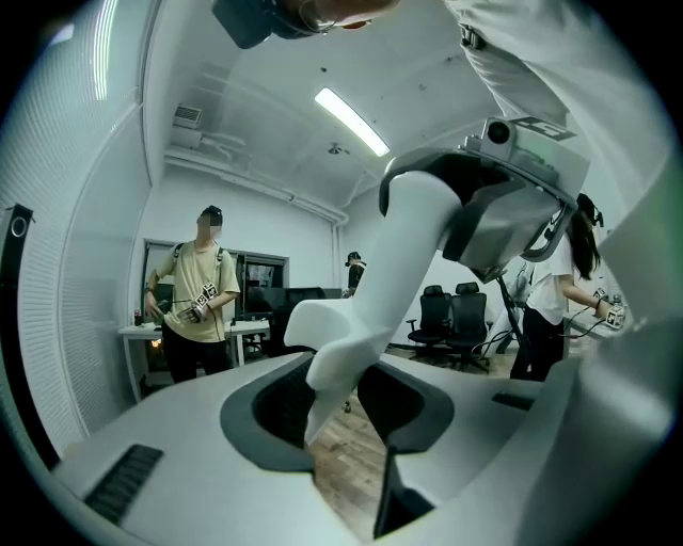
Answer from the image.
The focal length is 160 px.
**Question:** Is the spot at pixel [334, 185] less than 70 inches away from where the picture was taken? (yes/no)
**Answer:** No.

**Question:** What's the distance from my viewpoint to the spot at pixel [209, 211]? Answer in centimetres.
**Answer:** 89.8

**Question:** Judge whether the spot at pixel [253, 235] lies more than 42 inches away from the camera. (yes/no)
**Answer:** Yes.

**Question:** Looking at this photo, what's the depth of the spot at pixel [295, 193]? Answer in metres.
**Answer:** 2.574

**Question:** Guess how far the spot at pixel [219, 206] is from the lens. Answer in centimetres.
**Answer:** 202.2

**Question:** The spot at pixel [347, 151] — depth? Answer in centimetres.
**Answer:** 190.9

